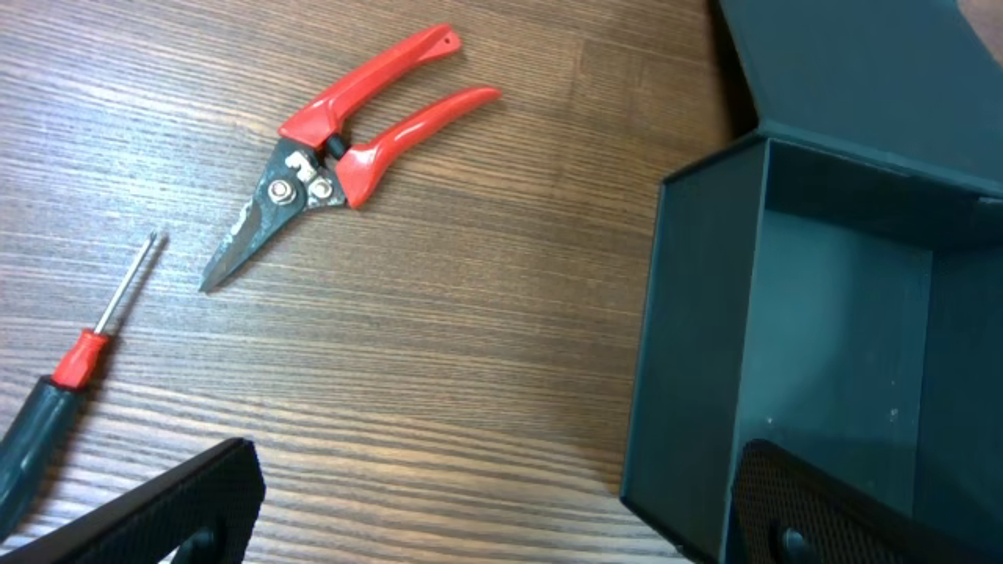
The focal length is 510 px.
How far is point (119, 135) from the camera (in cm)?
23.3
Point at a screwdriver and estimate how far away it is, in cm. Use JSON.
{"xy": [43, 422], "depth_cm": 20.8}
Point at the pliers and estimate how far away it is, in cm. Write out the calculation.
Pixel: (322, 173)
Edge pixels: (292, 116), (362, 204)
Size in pixels = √((362 - 292)² + (204 - 116)²) = 112 px
True size ≈ 5.1 cm
Depth = focal length × true size / size in pixels = 510 × 5.1 / 112 = 23.2 cm
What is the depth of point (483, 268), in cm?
26.5
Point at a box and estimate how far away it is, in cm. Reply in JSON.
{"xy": [823, 331], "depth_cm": 30.5}
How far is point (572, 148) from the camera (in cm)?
27.9
